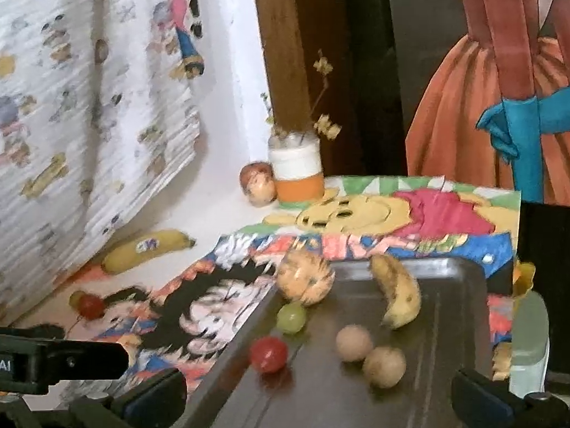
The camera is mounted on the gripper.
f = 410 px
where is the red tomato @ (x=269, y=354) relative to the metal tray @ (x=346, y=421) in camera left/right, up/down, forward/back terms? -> Left 5.5 cm / up 3.6 cm / forward 4.5 cm
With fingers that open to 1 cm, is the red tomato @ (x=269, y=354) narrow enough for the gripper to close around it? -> Nope
